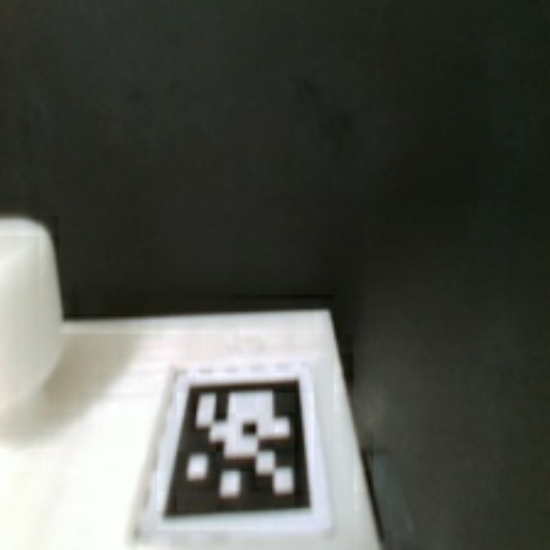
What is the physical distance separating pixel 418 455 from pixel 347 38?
6.5 cm

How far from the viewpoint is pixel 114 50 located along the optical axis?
3.30 inches

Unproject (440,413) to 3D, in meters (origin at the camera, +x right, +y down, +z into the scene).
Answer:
(0.043, 0.021, 0.104)

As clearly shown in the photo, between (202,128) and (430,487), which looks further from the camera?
(430,487)

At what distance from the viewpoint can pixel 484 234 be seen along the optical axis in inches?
3.75

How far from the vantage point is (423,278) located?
0.097m

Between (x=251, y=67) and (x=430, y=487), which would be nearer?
(x=251, y=67)

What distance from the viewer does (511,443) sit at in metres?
0.106

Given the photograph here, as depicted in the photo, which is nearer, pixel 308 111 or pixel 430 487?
pixel 308 111

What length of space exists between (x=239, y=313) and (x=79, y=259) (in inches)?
1.52

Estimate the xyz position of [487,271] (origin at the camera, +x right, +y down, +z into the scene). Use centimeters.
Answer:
(5.2, 0.0, 9.7)

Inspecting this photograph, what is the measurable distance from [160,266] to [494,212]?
0.081 m

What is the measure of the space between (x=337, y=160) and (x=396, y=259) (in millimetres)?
21

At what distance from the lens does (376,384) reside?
0.101 metres

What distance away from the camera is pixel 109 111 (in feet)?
0.283

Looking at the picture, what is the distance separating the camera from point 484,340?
100 mm

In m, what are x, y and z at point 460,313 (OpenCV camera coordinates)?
(0.046, 0.006, 0.099)

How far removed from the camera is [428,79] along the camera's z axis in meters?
0.087

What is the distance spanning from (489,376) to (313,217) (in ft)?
0.175

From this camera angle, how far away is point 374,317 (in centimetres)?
9.8
